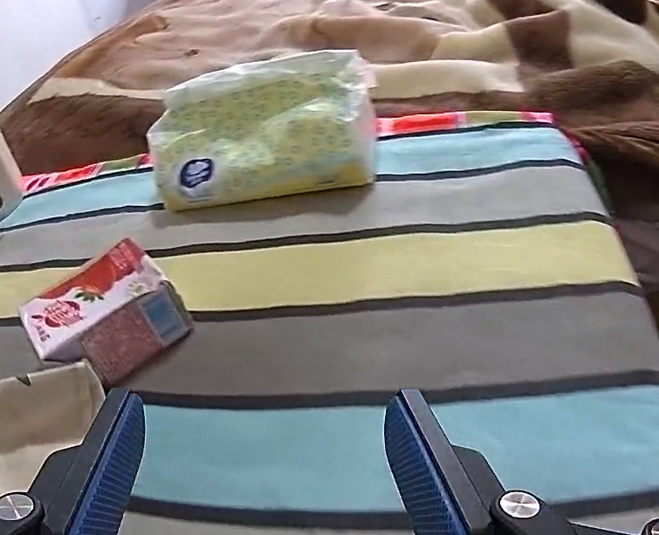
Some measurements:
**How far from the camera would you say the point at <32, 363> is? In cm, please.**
around 25.5 centimetres

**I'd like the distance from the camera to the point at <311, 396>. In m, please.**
around 0.213 metres

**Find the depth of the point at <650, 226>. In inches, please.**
around 14.9 inches

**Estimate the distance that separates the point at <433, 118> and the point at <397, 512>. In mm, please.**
around 274 millimetres

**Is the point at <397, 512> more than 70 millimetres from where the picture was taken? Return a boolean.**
true

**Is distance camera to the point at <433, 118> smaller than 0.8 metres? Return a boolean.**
true

